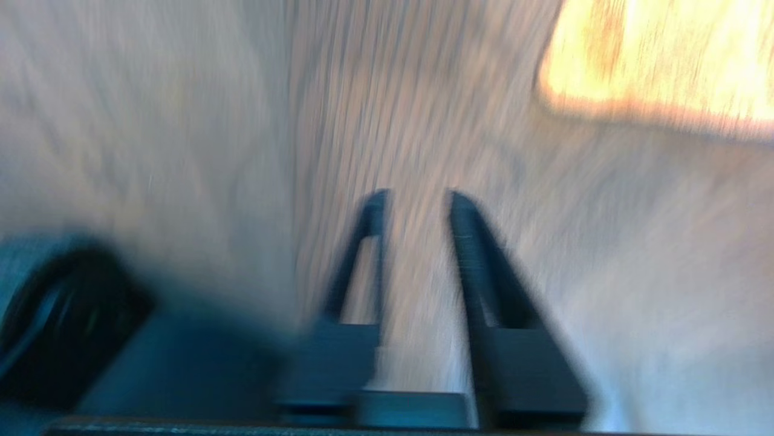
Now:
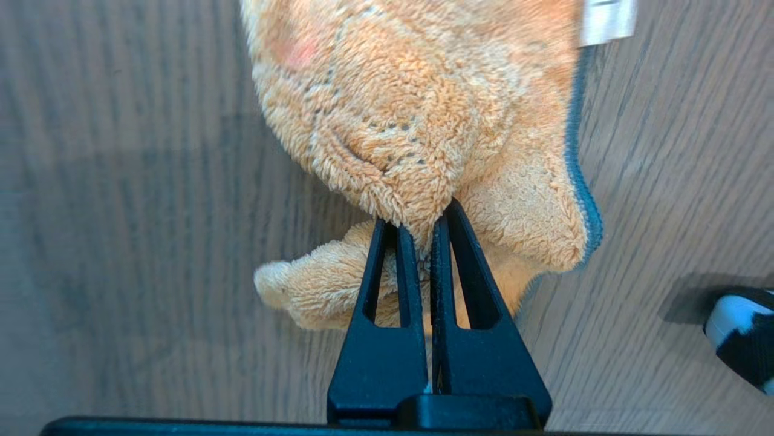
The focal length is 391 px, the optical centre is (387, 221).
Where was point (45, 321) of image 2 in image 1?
out of view
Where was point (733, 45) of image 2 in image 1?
out of view
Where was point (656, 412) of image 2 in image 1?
out of view
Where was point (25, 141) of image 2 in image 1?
out of view
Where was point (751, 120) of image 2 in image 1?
out of view
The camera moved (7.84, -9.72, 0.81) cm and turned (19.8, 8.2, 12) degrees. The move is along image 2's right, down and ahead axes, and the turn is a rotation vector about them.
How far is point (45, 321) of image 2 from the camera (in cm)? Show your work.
Match in image 1: out of view, so can't triangulate
Depth by eye ≈ 18.8 cm
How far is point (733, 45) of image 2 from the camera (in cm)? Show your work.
Match in image 1: out of view, so can't triangulate
Depth by eye ≈ 16.0 cm
